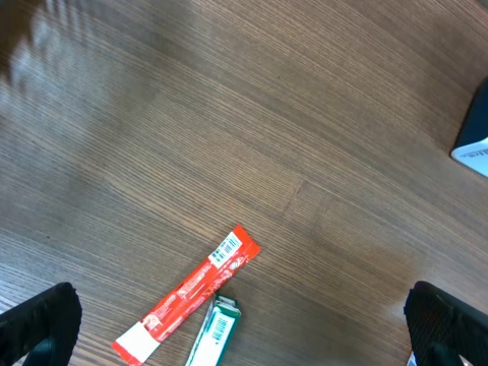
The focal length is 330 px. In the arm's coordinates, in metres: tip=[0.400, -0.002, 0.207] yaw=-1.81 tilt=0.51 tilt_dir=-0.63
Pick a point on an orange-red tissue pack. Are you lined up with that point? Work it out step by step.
Orange-red tissue pack: pixel (136, 344)
Spot straight below the gripper: (193, 222)
Offset right in the image ~ -0.049 m
Offset up in the image ~ -0.110 m
Image right, in the arm's axes = (cos(yaw), sin(yaw)) = (cos(-1.81), sin(-1.81)) = (-0.237, -0.972)
Image up, in the arm's axes = (-sin(yaw), cos(yaw)) = (0.972, -0.237)
Move = offset right * image right + offset up * image up = -0.049 * (-0.237, -0.972) + (-0.110) * (0.972, -0.237) = (-0.095, 0.074) m
Target = tip + move = (0.400, -0.002) + (-0.095, 0.074) = (0.305, 0.072) m
Length of the move = sqrt((-0.095)**2 + 0.074**2) = 0.120 m
Lined up (within 0.02 m)? 0.120 >= 0.02, so no
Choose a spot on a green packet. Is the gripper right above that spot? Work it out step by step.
Green packet: pixel (222, 316)
Spot straight below the gripper: (193, 222)
Offset right in the image ~ 0.023 m
Offset up in the image ~ -0.078 m
Image right, in the arm's axes = (cos(yaw), sin(yaw)) = (cos(-1.81), sin(-1.81)) = (-0.237, -0.972)
Image up, in the arm's axes = (-sin(yaw), cos(yaw)) = (0.972, -0.237)
Move = offset right * image right + offset up * image up = 0.023 * (-0.237, -0.972) + (-0.078) * (0.972, -0.237) = (-0.081, -0.004) m
Target = tip + move = (0.400, -0.002) + (-0.081, -0.004) = (0.319, -0.006) m
Length of the move = sqrt((-0.081)**2 + (-0.004)**2) = 0.081 m
Lined up (within 0.02 m)? 0.081 >= 0.02, so no
